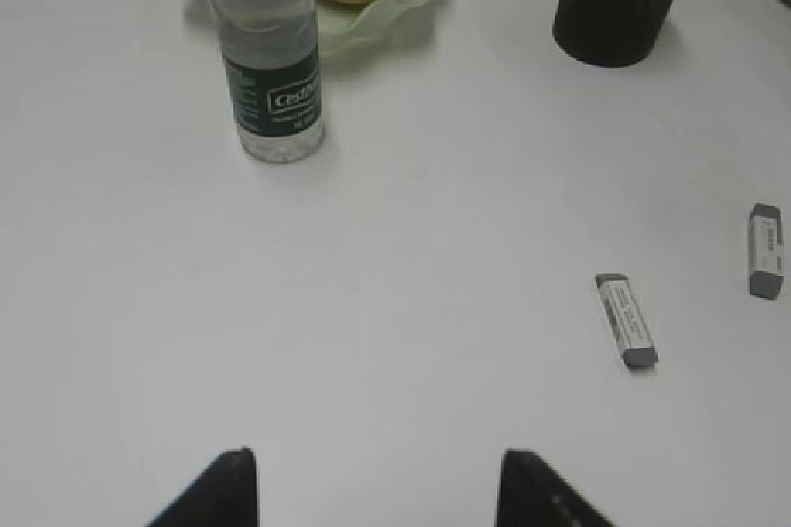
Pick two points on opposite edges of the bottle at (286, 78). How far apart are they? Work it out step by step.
Actual size: about 5.7 cm
Edges: (228, 83), (321, 76)
Apparent size = sqrt((321 - 228)^2 + (83 - 76)^2) = 93 px
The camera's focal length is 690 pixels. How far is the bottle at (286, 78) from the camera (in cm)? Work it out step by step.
Depth = focal length * actual size / apparent size = 690 * 5.7 / 93 = 42.3 cm
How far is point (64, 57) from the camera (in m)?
0.522
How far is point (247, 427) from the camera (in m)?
0.363
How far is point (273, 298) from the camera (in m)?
0.407
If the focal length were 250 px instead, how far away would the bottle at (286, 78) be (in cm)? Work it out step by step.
Depth = focal length * actual size / apparent size = 250 * 5.7 / 93 = 15.3 cm
